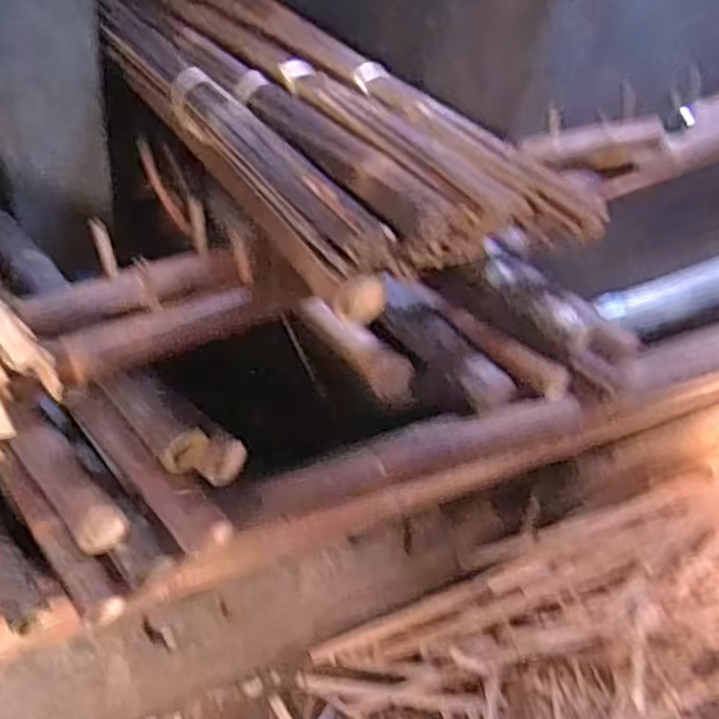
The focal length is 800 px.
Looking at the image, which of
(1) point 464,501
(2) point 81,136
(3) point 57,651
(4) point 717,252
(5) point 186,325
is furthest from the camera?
(4) point 717,252

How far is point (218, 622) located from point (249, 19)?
1113 mm

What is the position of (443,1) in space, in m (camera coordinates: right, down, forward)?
(0.162, -0.717, 1.690)

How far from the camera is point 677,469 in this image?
1796mm

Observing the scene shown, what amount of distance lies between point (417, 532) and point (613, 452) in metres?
0.468

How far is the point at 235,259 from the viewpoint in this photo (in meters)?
1.142

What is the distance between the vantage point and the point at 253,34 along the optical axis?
142.7 centimetres

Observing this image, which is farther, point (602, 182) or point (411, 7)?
point (411, 7)

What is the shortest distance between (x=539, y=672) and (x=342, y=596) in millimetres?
446

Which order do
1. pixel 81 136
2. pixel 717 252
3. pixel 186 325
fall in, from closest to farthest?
pixel 186 325 < pixel 81 136 < pixel 717 252

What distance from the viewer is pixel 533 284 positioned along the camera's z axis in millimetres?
1530

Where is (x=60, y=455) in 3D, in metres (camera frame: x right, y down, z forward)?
(-0.448, 0.144, 1.148)

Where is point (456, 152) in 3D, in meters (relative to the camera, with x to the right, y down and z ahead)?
(0.135, -0.296, 1.197)

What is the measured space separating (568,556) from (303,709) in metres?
0.639

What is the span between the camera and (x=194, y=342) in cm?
110.0

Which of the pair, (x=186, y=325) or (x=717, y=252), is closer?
(x=186, y=325)

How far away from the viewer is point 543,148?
4.356ft

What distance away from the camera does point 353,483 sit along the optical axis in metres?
1.397

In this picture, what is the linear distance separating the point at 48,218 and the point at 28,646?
0.787 m

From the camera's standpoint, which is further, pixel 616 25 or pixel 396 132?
pixel 616 25

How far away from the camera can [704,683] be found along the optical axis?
1.717m

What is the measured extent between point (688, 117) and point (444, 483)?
2.514 feet

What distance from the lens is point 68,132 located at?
1.431 metres
